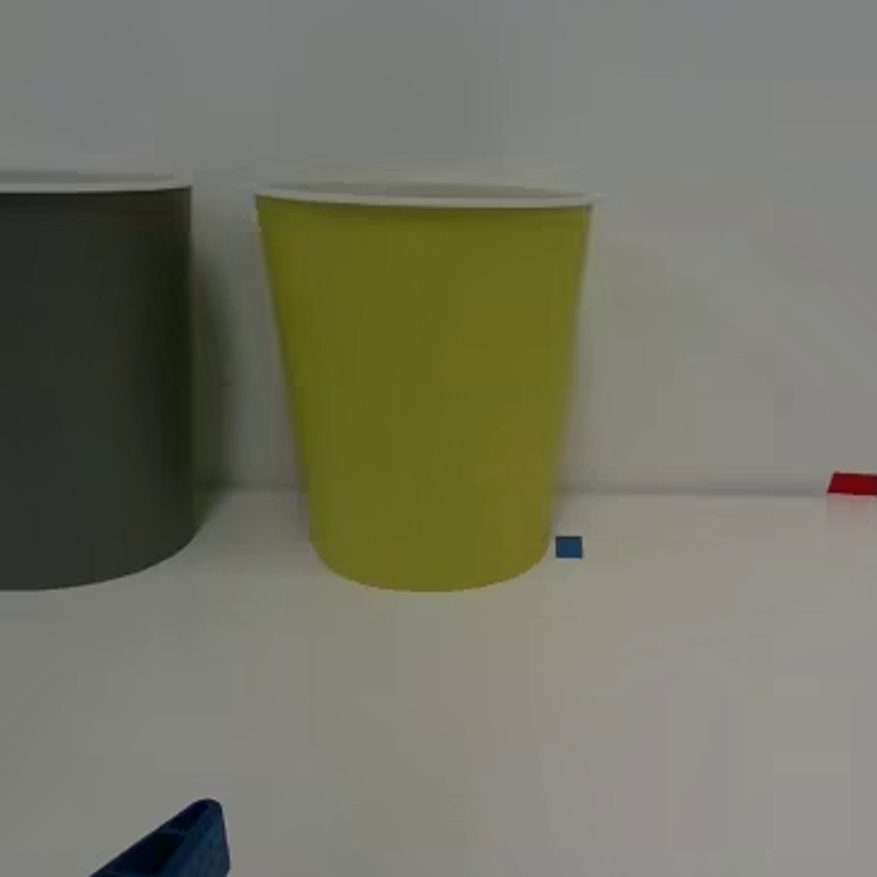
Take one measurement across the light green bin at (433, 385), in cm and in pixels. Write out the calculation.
True size ≈ 17.6 cm
Edges: (286, 387), (573, 387)
Size in the image = 573 − 286 = 287 px
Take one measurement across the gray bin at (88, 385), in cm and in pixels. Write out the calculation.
True size ≈ 23.4 cm
Edges: (102, 179), (102, 581)
Size in the image = 581 − 179 = 402 px
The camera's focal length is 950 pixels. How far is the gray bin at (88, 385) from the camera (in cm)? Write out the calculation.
Depth = focal length × true size / size in the image = 950 × 23.4 / 402 = 55.3 cm
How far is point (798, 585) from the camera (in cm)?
61.7
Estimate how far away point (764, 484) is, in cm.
77.3
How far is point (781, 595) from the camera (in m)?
0.604
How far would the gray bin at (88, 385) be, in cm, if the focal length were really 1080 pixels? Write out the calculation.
Depth = focal length × true size / size in the image = 1080 × 23.4 / 402 = 62.9 cm
